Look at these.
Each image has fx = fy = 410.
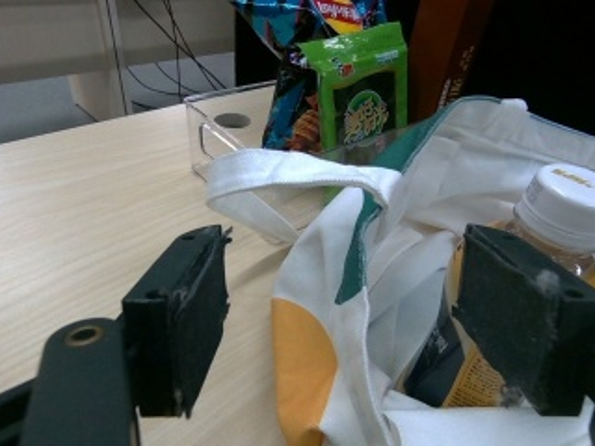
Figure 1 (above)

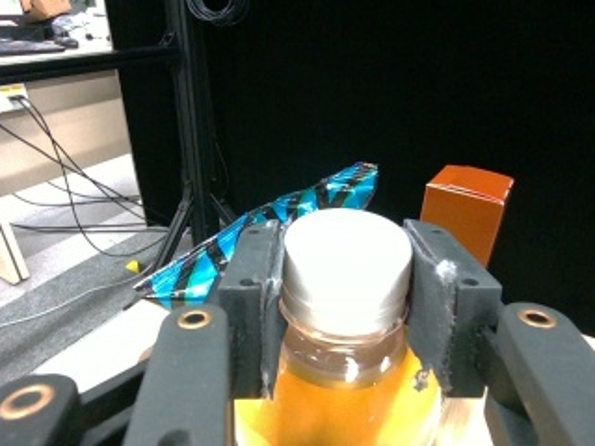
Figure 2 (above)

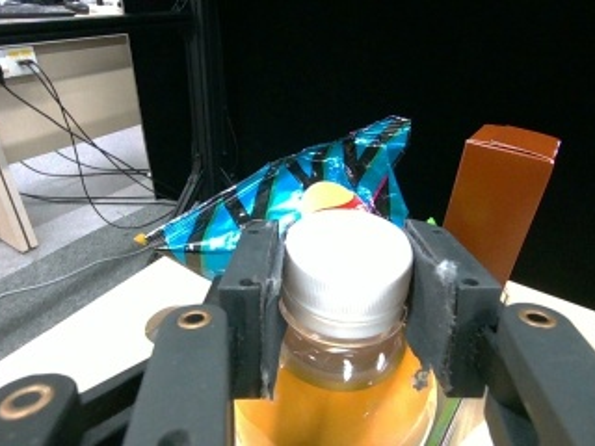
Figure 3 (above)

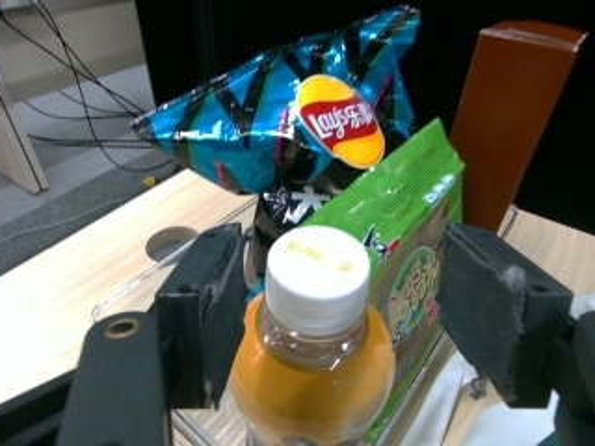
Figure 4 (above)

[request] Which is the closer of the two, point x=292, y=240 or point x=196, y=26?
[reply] point x=292, y=240
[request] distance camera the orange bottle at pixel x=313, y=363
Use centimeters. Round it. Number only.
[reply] 12
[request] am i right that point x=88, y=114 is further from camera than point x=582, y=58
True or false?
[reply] true
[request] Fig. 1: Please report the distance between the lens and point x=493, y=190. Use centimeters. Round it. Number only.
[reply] 32
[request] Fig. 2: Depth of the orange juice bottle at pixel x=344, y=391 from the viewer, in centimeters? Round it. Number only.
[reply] 9
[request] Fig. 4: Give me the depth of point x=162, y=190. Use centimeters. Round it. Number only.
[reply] 44
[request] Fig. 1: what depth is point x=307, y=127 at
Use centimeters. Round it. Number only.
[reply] 39
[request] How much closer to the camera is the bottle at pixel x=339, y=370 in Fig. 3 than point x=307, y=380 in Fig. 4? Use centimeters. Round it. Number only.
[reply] 3
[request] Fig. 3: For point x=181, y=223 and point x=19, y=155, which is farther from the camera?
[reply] point x=19, y=155
